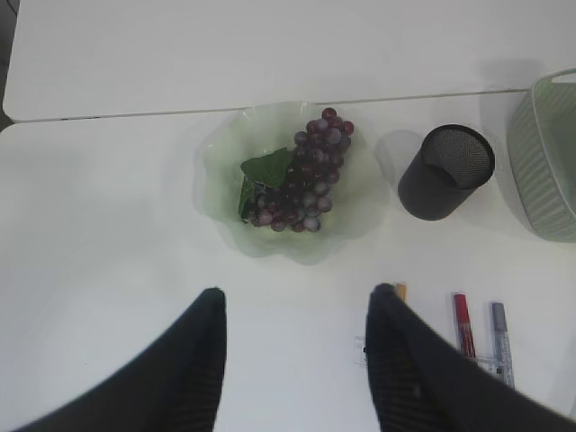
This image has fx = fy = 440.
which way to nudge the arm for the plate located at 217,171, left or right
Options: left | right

left

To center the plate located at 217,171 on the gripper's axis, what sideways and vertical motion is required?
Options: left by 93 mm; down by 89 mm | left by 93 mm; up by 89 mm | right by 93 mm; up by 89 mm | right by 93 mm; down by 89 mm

left by 93 mm; down by 89 mm

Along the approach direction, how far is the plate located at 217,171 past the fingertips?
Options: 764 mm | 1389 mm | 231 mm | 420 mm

420 mm

